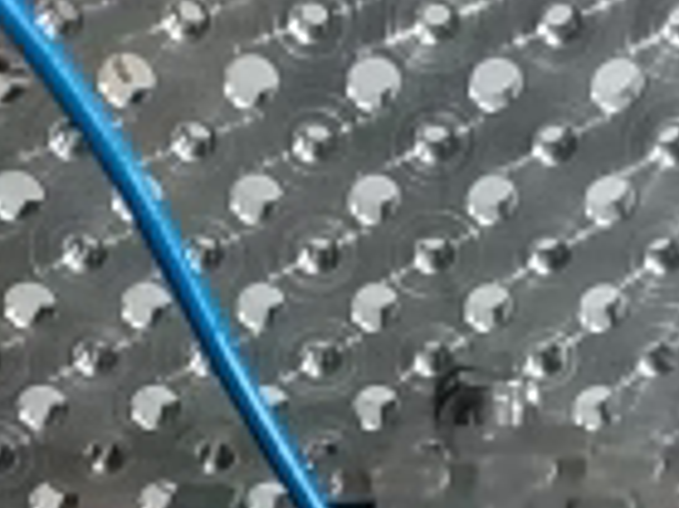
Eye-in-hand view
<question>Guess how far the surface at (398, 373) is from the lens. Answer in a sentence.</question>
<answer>The depth of the surface at (398, 373) is 26.4 cm.</answer>
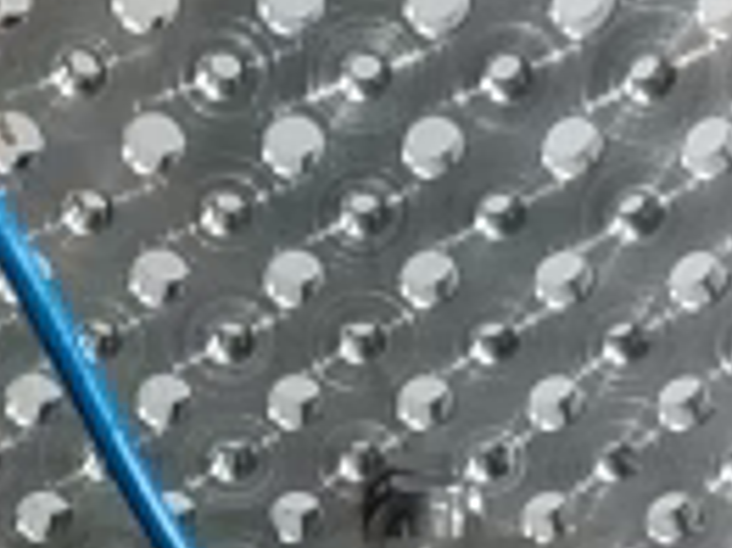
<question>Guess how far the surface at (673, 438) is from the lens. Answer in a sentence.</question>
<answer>The depth of the surface at (673, 438) is 26.2 cm.</answer>
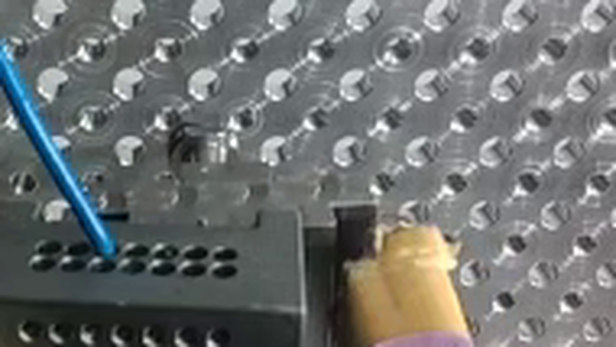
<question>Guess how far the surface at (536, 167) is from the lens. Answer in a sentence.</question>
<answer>The depth of the surface at (536, 167) is 28.6 cm.</answer>
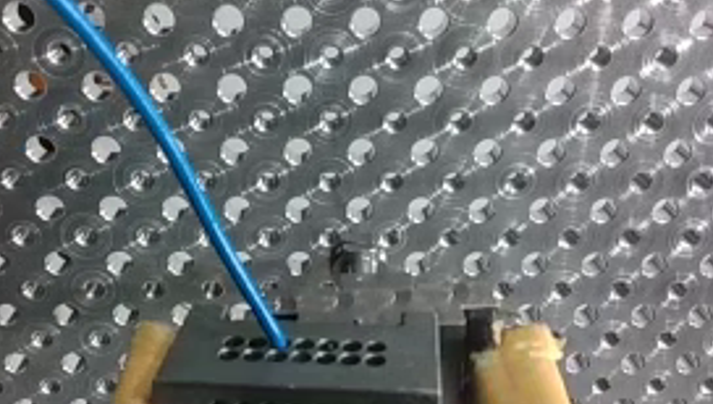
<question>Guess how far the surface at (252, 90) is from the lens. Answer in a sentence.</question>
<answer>The depth of the surface at (252, 90) is 24.2 cm.</answer>
